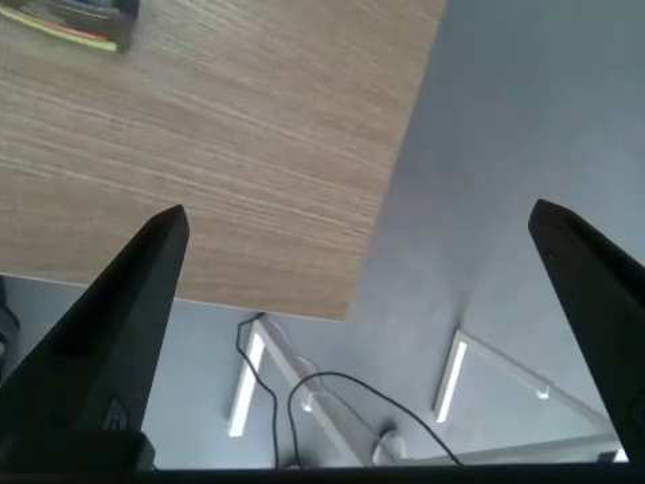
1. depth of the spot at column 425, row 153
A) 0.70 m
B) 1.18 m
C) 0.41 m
B) 1.18 m
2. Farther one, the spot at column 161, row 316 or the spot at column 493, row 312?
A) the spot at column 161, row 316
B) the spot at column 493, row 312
B) the spot at column 493, row 312
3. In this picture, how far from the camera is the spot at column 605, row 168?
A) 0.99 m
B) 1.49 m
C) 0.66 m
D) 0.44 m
B) 1.49 m
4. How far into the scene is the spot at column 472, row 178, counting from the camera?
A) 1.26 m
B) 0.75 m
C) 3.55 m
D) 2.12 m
A) 1.26 m
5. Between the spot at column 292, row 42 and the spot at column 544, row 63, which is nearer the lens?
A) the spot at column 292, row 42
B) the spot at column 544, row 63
A) the spot at column 292, row 42
